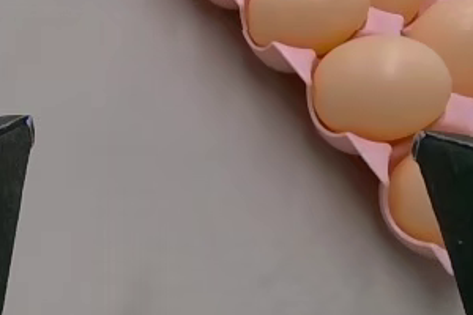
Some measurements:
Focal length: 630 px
**To pick up the egg at 379,85, how wide is it across? Measure in centimeters. Digits only.**
5.0

